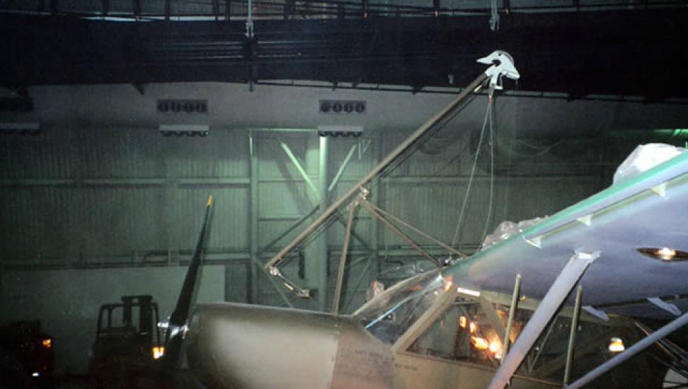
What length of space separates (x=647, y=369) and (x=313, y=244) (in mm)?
8405

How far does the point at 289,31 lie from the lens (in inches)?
320

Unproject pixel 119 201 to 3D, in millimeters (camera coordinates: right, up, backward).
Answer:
(-5198, -156, -11516)

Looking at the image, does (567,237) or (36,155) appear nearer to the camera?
(567,237)

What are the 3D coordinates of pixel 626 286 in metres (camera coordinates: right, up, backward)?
(1.55, -0.51, -2.72)

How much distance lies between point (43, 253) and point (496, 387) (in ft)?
37.7

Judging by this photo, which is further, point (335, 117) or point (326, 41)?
point (335, 117)

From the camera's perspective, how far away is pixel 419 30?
8.23 meters

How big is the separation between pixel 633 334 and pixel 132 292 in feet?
33.8

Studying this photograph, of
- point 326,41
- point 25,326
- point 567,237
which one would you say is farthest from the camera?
point 25,326

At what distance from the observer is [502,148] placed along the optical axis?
39.9 feet

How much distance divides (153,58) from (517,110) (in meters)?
7.88

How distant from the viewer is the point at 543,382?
11.5ft

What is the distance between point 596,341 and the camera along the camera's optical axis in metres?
3.79

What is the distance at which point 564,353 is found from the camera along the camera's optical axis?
372cm

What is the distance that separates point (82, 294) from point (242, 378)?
900 cm

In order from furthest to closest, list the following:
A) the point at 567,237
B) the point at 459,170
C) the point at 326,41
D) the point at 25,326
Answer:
the point at 459,170
the point at 25,326
the point at 326,41
the point at 567,237

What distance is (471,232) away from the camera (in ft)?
41.7

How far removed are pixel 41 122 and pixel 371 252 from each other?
7.90 m

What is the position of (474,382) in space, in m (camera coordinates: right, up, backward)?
(0.93, -1.35, -3.55)

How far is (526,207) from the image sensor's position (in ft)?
42.1

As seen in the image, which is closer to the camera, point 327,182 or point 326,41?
point 326,41

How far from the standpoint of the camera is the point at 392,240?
1257 cm
